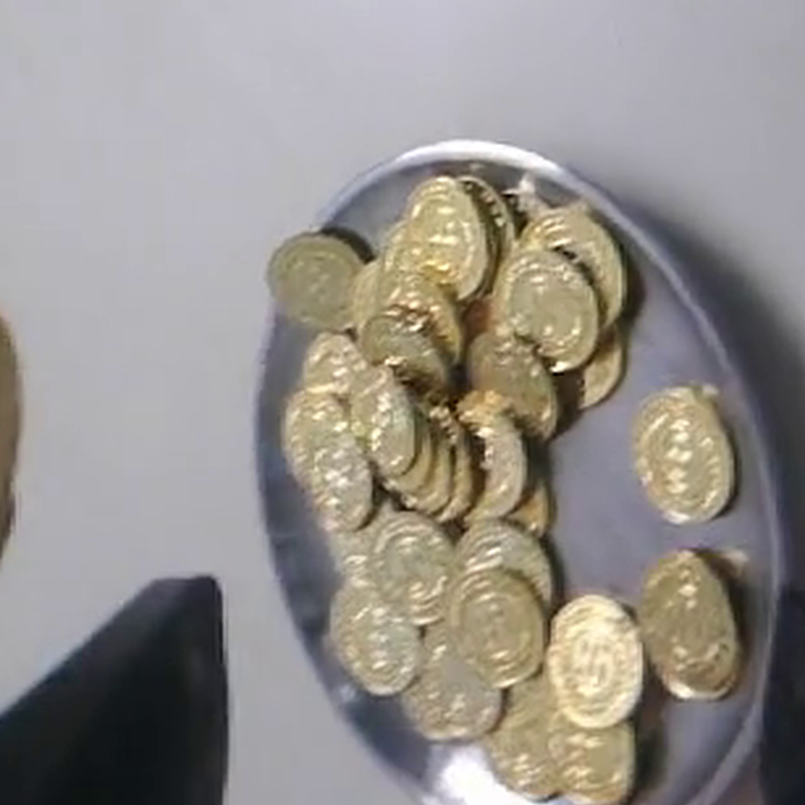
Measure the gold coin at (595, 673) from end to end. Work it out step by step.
Actual size ≈ 3.4 cm
Edge pixels: (595, 596), (595, 727)
Apparent size = 727 − 596 = 131 px
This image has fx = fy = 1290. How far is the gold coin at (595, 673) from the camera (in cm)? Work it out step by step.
Distance = focal length × actual size ÷ apparent size = 1290 × 3.4 ÷ 131 = 33.5 cm
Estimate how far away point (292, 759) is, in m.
0.459
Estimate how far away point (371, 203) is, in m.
0.387
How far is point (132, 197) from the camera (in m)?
0.496
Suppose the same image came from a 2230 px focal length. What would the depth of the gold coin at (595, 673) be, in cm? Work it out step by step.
Distance = focal length × actual size ÷ apparent size = 2230 × 3.4 ÷ 131 = 57.9 cm
